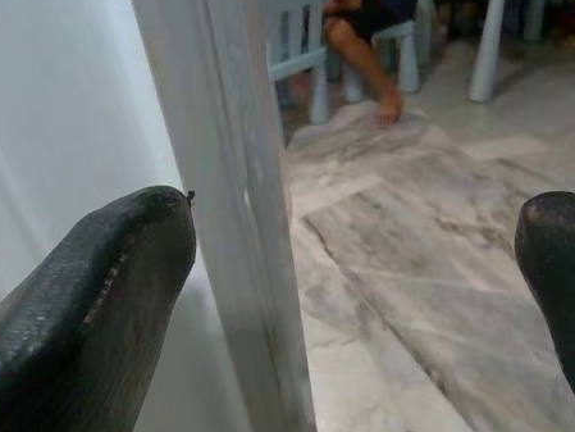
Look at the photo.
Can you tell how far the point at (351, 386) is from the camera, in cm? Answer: 102.2 centimeters
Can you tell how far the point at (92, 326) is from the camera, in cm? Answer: 6.5 centimeters
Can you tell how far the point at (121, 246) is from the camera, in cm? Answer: 7.3 centimeters
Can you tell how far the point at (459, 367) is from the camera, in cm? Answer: 102.6 centimeters
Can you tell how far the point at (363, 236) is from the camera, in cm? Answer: 135.4 centimeters
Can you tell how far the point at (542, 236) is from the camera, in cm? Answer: 9.2 centimeters
